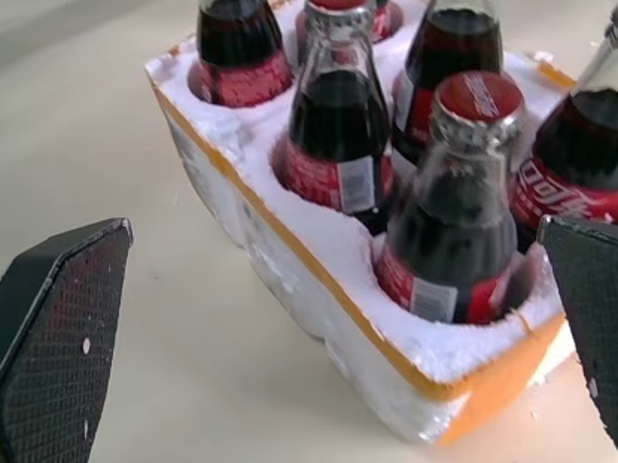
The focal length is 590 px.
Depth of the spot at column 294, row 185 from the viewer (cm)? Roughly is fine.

28

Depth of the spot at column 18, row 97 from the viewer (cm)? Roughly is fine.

47

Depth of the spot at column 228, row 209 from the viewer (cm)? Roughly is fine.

32

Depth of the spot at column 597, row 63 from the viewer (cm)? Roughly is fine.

23

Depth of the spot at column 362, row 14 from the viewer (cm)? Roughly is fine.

23

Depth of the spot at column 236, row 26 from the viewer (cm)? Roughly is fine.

29

